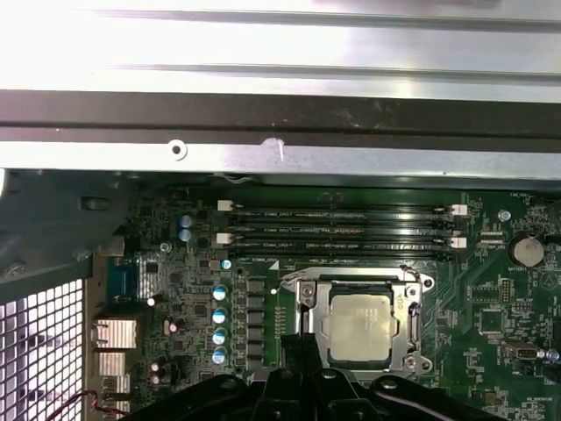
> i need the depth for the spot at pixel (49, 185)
about 12cm
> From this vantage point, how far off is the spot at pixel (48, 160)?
about 8cm
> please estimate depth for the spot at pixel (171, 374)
about 22cm
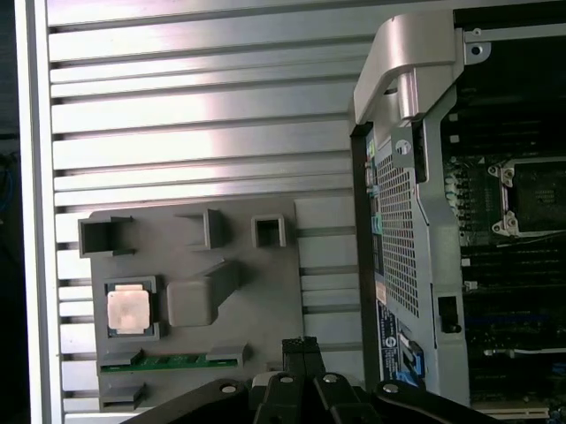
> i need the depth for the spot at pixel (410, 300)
about 23cm
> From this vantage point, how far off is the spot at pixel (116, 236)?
about 37cm
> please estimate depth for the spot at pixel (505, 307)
about 33cm
